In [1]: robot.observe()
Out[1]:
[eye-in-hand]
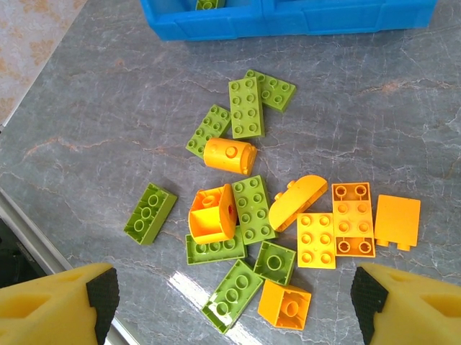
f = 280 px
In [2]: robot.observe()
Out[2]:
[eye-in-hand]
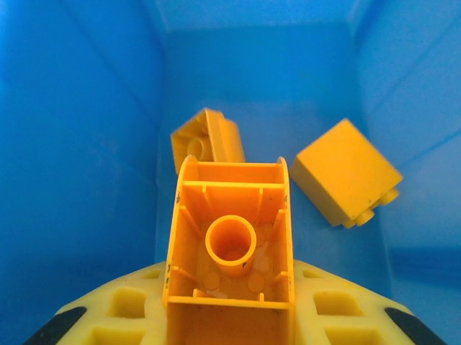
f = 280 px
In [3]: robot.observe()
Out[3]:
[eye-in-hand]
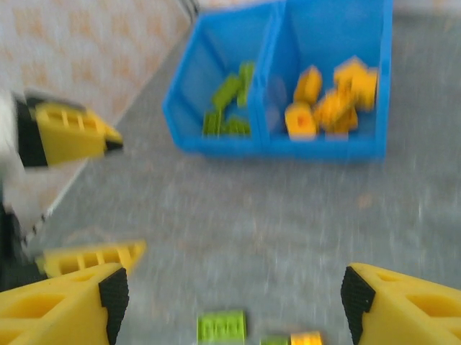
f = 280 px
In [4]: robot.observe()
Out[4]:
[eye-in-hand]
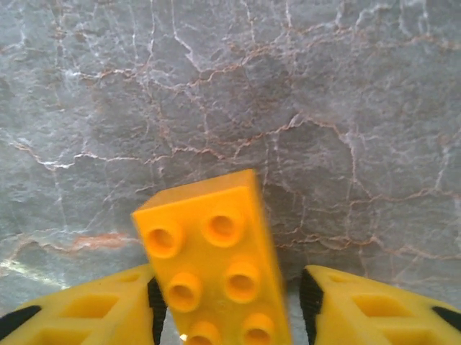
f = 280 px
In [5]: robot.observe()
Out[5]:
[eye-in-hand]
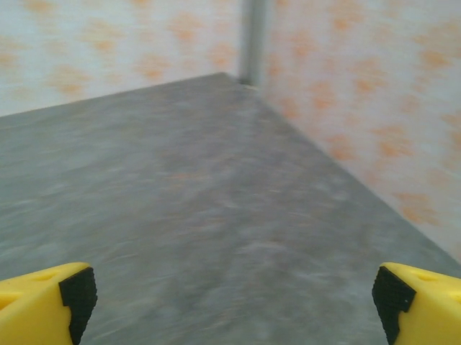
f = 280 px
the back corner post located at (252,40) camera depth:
21.9 in
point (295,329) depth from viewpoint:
9.0 in
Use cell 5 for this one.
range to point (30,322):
2.6 in
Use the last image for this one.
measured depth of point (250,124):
17.7 in
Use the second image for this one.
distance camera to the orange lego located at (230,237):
3.5 in
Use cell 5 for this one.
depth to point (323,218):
12.3 in
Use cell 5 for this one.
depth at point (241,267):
10.5 in
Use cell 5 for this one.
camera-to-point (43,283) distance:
2.9 in
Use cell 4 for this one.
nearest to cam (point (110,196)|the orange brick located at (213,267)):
the orange brick located at (213,267)
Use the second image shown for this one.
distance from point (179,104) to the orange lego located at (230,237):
4.6 in
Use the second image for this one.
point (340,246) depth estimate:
5.9 in
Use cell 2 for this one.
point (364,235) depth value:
5.9 in
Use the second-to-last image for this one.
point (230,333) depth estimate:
3.0 in
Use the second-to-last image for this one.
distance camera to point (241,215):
2.6 in
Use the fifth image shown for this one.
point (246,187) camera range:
13.6 in
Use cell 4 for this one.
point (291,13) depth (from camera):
2.9 in
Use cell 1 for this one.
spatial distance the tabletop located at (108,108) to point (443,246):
17.1 in
